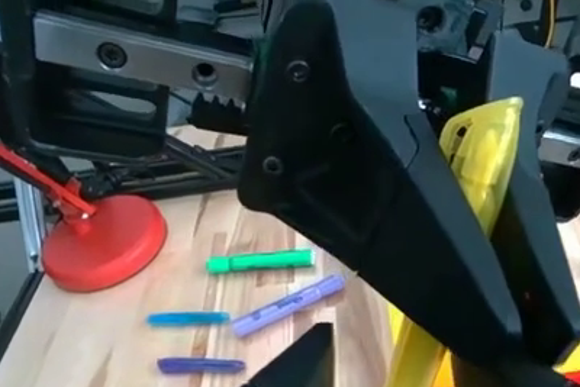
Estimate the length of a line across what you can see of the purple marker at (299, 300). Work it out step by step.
Real size: about 12.3 cm
Opposite edges: (233, 331), (344, 280)
Size in the image = sqrt((344 - 233)^2 + (331 - 280)^2) = 122 px
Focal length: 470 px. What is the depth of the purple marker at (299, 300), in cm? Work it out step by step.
Distance from the camera = focal length * real size / size in the image = 470 * 12.3 / 122 = 47.4 cm
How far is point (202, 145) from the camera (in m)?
0.73
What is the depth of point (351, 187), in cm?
10.1
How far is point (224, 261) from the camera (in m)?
0.53
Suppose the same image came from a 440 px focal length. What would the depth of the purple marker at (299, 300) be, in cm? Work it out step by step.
Distance from the camera = focal length * real size / size in the image = 440 * 12.3 / 122 = 44.4 cm
